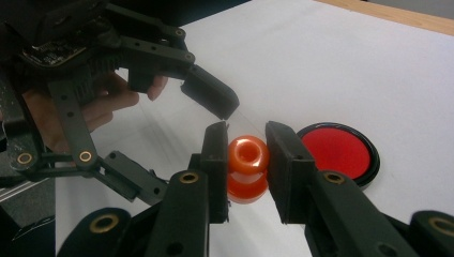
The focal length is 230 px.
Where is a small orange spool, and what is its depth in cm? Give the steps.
Pixel: (247, 149)
Endpoints: (247, 203), (249, 136)
Size in the image = sqrt((249 - 247)**2 + (203 - 136)**2) = 67 px
Physical size ~ 2.8 cm
Depth = focal length * physical size / size in the image = 230 * 2.8 / 67 = 9.6 cm
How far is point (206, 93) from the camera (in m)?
0.16
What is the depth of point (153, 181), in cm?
11.2
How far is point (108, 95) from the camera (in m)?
0.18
